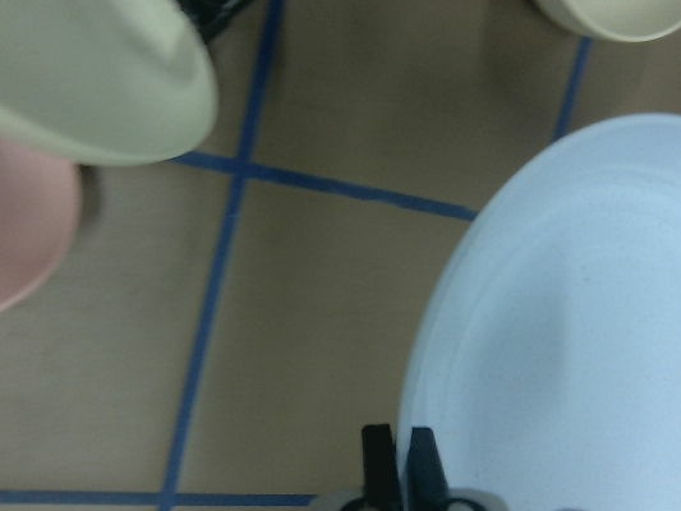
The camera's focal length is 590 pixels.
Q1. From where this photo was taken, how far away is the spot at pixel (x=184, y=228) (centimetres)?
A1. 39.5 centimetres.

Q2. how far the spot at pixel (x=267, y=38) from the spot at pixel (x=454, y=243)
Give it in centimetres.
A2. 20.2 centimetres.

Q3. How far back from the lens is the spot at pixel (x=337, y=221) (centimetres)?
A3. 42.6 centimetres.

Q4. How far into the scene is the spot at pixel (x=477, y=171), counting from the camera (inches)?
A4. 17.7 inches.

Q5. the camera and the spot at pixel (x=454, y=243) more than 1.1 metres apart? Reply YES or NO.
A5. NO.

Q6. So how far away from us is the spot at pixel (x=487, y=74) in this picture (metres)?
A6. 0.437 metres.

